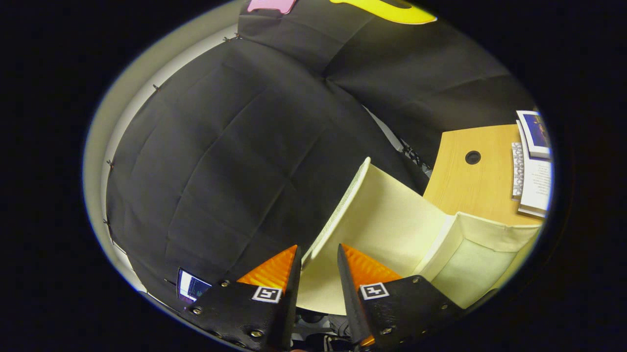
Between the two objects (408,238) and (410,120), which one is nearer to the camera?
(408,238)

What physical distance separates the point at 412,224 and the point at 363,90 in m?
0.71

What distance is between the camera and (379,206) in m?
0.16

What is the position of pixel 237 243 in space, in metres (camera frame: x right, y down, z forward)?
(-0.369, 0.321, 0.617)

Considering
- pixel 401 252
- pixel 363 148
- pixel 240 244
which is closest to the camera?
pixel 401 252

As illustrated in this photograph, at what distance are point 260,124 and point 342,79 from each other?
457 millimetres

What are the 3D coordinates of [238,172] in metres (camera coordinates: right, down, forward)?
(-0.332, -0.048, 0.613)

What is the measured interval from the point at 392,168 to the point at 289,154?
21.50 inches

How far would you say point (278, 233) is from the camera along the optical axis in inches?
26.78

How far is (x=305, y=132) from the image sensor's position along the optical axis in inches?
26.63

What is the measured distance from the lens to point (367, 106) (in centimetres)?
70.9

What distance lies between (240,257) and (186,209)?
366 millimetres

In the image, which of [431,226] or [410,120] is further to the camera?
[410,120]

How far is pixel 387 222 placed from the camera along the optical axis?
15.7 centimetres

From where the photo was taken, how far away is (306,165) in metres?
0.69

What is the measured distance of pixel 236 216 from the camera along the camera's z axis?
0.61m

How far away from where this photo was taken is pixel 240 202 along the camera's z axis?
61.8 centimetres
